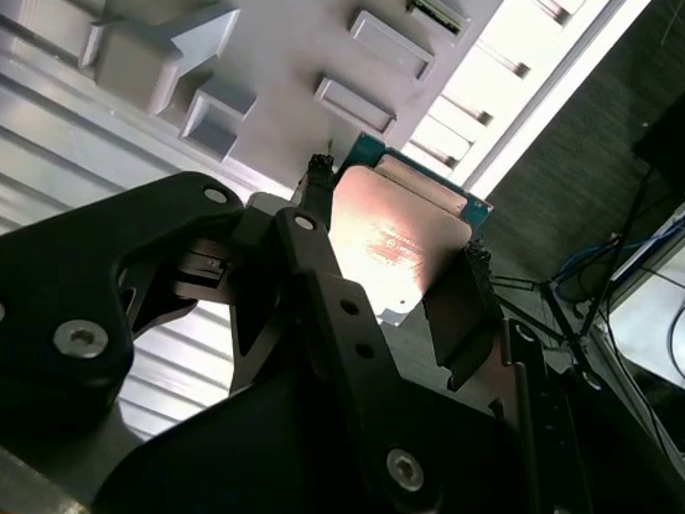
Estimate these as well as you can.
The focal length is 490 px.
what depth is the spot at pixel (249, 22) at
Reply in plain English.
Seen from the camera, the spot at pixel (249, 22) lies at a depth of 322 mm.
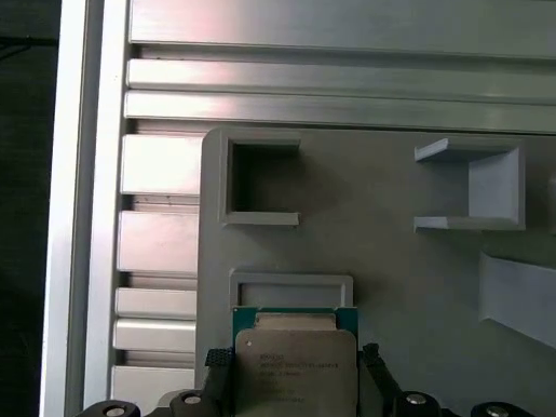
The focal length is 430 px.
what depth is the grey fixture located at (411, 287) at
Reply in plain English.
Seen from the camera, the grey fixture located at (411, 287) lies at a depth of 216 mm.
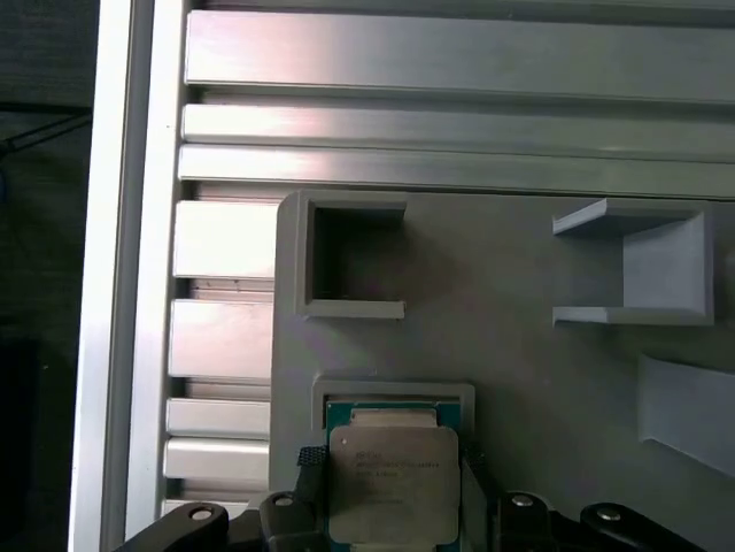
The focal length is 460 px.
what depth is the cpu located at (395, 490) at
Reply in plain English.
Seen from the camera, the cpu located at (395, 490) lies at a depth of 143 mm.
